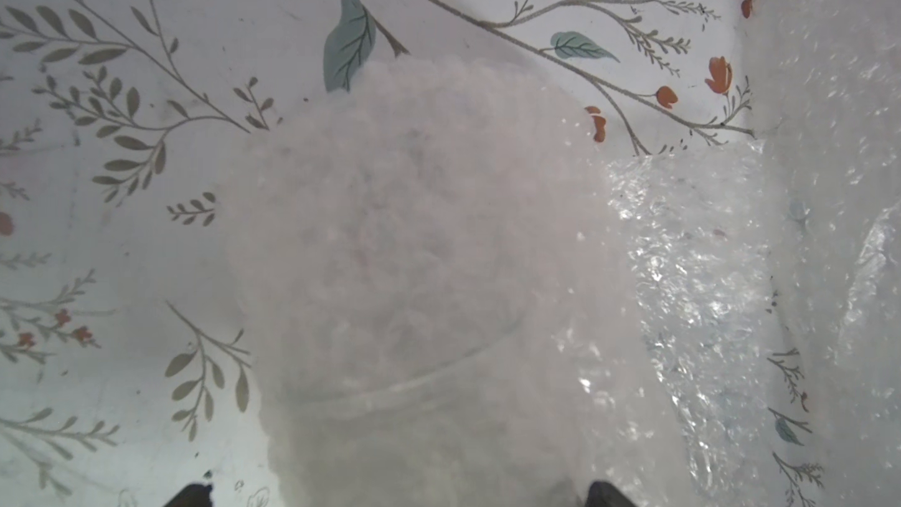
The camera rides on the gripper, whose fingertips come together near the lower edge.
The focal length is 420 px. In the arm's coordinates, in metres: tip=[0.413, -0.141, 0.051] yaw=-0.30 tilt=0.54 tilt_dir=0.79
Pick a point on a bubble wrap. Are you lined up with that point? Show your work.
Bubble wrap: pixel (891, 52)
Going straight down, the gripper lands at: (372, 429)
Error right in the picture: about 0.170 m
Error up in the picture: about 0.118 m
Picture right, in the arm's axes = (cos(yaw), sin(yaw)) = (cos(-0.30), sin(-0.30)) = (0.955, -0.296)
Picture up, in the arm's axes = (-sin(yaw), cos(yaw)) = (0.296, 0.955)
Move = error right * picture right + error up * picture up = 0.170 * (0.955, -0.296) + 0.118 * (0.296, 0.955) = (0.197, 0.062) m
Goal = tip + move = (0.413, -0.141) + (0.197, 0.062) = (0.610, -0.079) m
Length of the move = sqrt(0.197^2 + 0.062^2) = 0.207 m
Lined up (within 0.02 m)? 0.207 >= 0.02, so no
